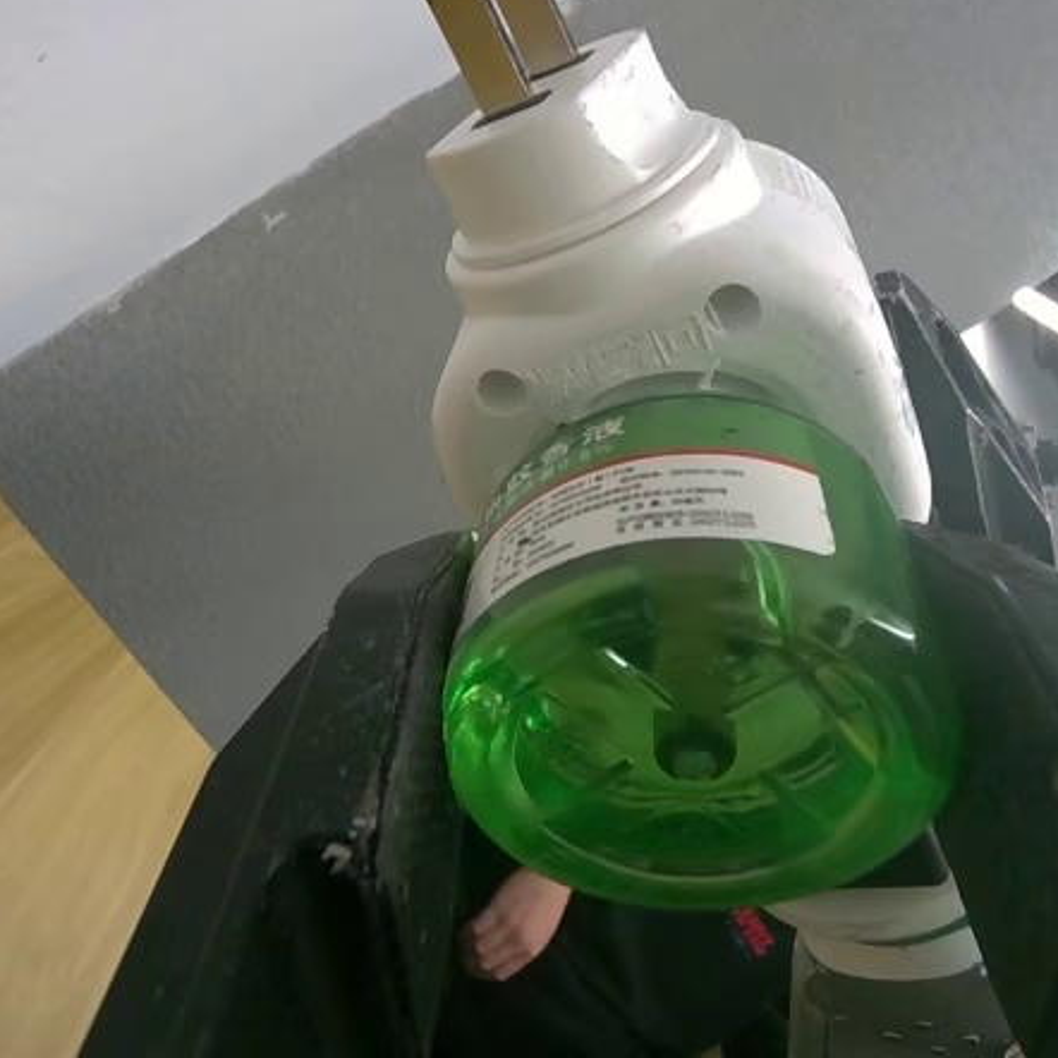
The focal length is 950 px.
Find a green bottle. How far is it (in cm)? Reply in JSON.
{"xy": [690, 702], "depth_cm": 7.4}
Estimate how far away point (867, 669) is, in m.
0.070
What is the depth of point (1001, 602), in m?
0.074
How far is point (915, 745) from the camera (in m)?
0.073
